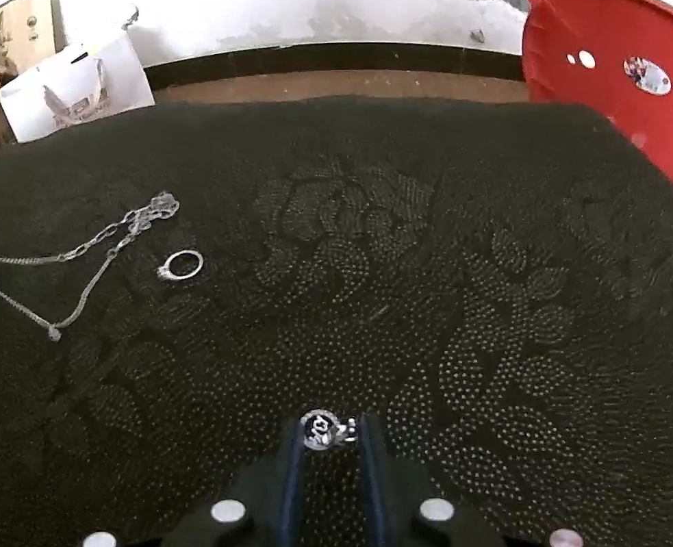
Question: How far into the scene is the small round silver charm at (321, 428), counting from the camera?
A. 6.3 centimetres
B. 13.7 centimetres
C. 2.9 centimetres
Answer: B

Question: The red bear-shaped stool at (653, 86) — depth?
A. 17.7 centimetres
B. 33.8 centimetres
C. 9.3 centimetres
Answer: B

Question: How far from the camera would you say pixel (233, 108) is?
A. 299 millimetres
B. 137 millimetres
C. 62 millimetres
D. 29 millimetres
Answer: A

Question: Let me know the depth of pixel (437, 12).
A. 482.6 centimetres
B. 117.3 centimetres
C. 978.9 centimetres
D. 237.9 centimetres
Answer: B

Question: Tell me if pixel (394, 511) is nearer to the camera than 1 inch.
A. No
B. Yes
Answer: A

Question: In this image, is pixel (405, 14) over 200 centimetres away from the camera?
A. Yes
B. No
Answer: B

